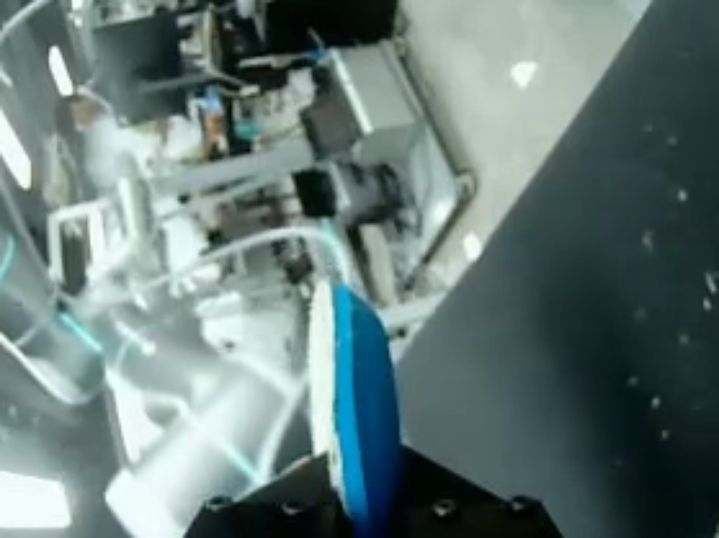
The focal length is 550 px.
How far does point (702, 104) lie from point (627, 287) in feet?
0.322

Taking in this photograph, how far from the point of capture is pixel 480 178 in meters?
1.770

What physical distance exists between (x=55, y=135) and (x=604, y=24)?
217.32 inches

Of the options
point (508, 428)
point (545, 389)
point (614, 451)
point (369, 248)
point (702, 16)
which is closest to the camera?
point (702, 16)

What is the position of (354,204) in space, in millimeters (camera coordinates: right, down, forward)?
(-22, -274, 2316)

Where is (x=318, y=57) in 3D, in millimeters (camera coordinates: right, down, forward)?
(-170, -859, 2104)

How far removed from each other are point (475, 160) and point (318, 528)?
5.844 ft

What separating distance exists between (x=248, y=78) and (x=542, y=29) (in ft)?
4.201

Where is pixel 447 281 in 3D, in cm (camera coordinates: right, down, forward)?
(35.8, 5.3, 221.5)

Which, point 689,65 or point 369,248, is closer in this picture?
point 689,65

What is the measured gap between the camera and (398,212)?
2.326m

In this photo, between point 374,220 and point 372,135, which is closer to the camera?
point 372,135

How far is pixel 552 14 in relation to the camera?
1.195m

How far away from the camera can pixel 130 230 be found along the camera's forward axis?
5.673 feet

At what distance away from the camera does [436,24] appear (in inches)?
69.30

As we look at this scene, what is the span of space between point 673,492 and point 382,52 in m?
2.045

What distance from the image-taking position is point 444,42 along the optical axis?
1749 millimetres

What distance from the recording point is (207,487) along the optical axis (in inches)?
13.46

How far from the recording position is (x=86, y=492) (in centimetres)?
408.4

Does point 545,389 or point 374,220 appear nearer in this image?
point 545,389

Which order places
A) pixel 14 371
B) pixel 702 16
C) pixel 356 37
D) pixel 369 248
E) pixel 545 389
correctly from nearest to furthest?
pixel 702 16, pixel 545 389, pixel 356 37, pixel 369 248, pixel 14 371

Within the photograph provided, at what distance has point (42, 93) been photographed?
490.2 centimetres

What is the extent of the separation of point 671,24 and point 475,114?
159.5 centimetres
